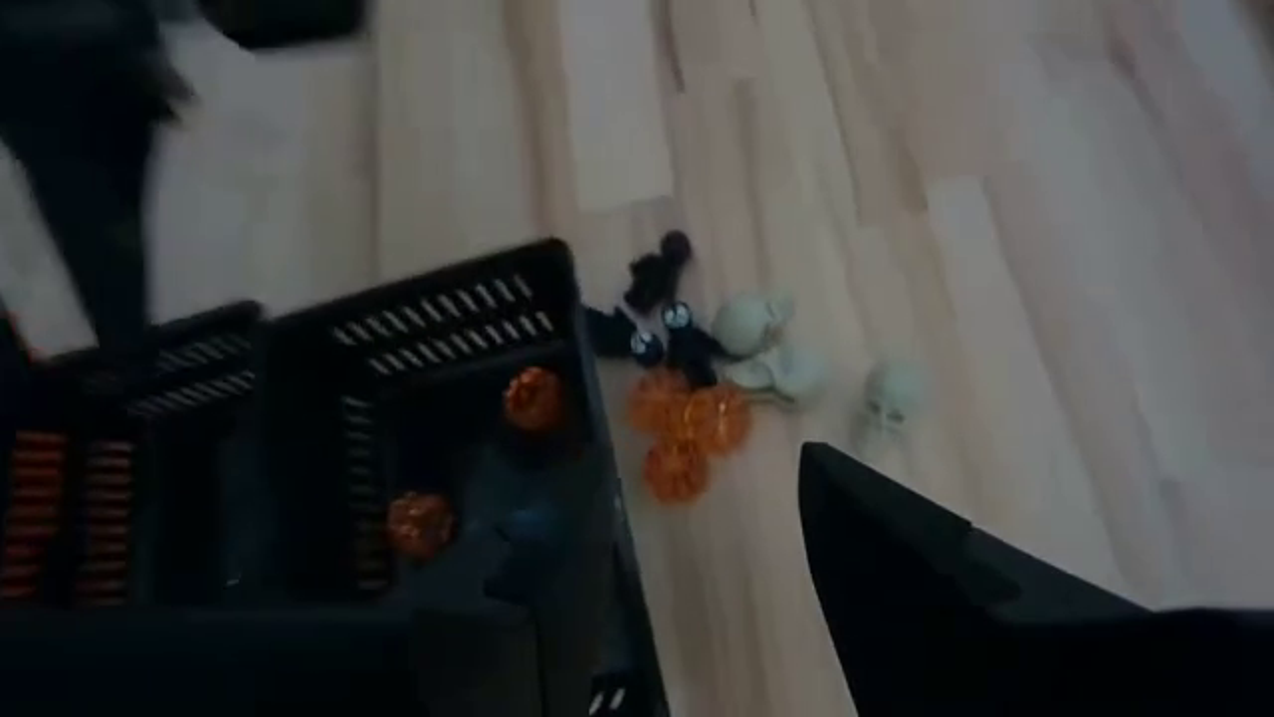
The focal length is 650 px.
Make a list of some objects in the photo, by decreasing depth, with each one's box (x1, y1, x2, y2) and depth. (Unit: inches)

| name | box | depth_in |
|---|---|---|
| black plastic basket | [0, 303, 259, 607] | 10.3 |
| black plastic basket | [261, 239, 645, 715] | 10.3 |
| black toy with eyes | [623, 231, 693, 317] | 10.0 |
| black toy with eyes | [585, 307, 665, 368] | 9.9 |
| orange pumpkin | [504, 366, 565, 432] | 9.6 |
| black toy with eyes | [661, 301, 725, 388] | 9.5 |
| orange pumpkin | [627, 368, 689, 434] | 9.5 |
| orange pumpkin | [388, 492, 456, 562] | 9.4 |
| white skull | [711, 293, 794, 357] | 9.2 |
| white skull | [854, 360, 928, 454] | 9.2 |
| orange pumpkin | [681, 384, 752, 456] | 9.1 |
| orange pumpkin | [643, 440, 709, 504] | 9.1 |
| white skull | [723, 345, 826, 408] | 8.9 |

